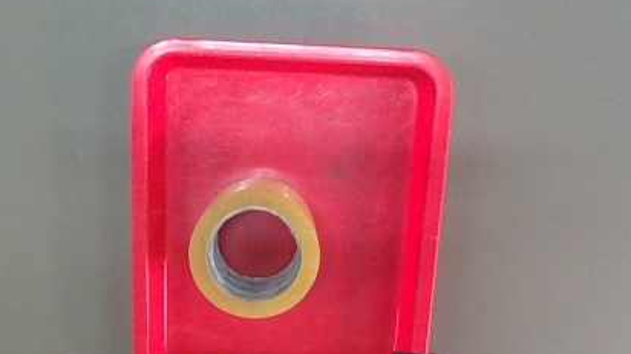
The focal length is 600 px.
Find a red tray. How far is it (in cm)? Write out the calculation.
Position in the image: (333, 132)
Endpoints: (134, 222), (437, 235)
Span in pixels = sqrt((437 - 134)**2 + (235 - 222)**2) = 303 px
Real span ~ 26.2 cm
Distance from the camera = focal length * real span / span in pixels = 600 * 26.2 / 303 = 51.9 cm
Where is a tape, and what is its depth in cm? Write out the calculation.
Position in the image: (255, 298)
Endpoints: (232, 186), (275, 315)
Span in pixels = sqrt((275 - 232)**2 + (315 - 186)**2) = 136 px
Real span ~ 11.6 cm
Distance from the camera = focal length * real span / span in pixels = 600 * 11.6 / 136 = 51.2 cm
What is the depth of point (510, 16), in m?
0.503
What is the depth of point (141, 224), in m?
0.515
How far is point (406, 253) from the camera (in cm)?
54.2
